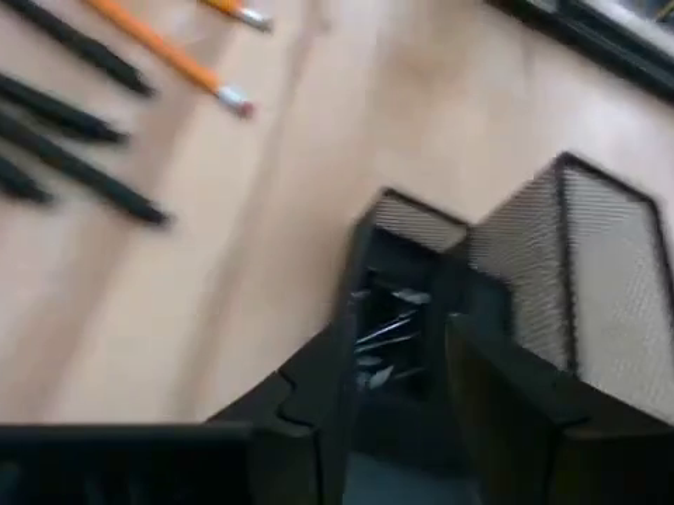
Is the spot at pixel (531,146) in front of the spot at pixel (145,265), as seen from the camera?

No

Camera-to-spot at pixel (127,401) range? (in m)

0.172 m

what is distance of the spot at pixel (395,180) to the camera
(in m)

0.275 m

Measure the straight-line distance from the spot at pixel (218,393) to the spot at pixel (531,146). (in m)

0.292 m

Which sits closer to the camera, the spot at pixel (218,393) or the spot at pixel (221,248), in this frame?

The spot at pixel (218,393)

Camera distance of the spot at pixel (84,253)? (in m)

0.190 m

How far off is the spot at pixel (395,180) from the spot at pixel (127,401)? (in m)

0.183 m

